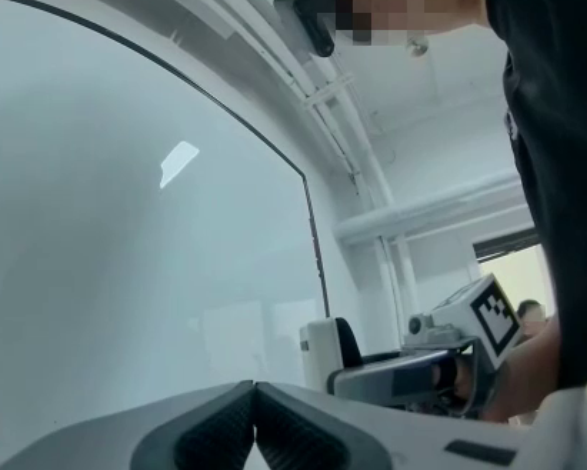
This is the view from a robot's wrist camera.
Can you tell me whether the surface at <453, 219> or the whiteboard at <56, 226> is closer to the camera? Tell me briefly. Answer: Going with the whiteboard at <56, 226>.
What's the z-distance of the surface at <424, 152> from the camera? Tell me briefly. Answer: Somewhere near 212 cm.
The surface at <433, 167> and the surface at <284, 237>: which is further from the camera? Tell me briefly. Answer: Looks like the surface at <433, 167>.
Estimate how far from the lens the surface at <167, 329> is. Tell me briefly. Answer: 19 cm, roughly.
